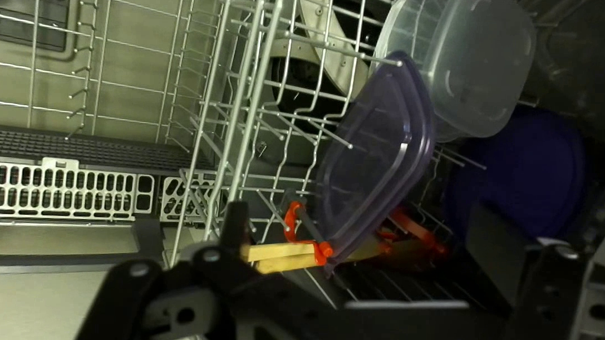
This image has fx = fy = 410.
1. the depth at the surface at (108,204)?
A) 60 cm B) 28 cm C) 6 cm D) 13 cm
A)
2. The surface at (156,122) nearer to the lens than the purple lid located at (372,155)?
A) Yes B) No
B)
3. How far off is the surface at (460,84) from whoever took this picture?
A) 220 cm B) 125 cm C) 41 cm D) 72 cm
C)
4. Estimate the distance that separates the surface at (460,84) and the purple lid located at (372,155).
A) 6 cm B) 26 cm C) 55 cm D) 12 cm
D)
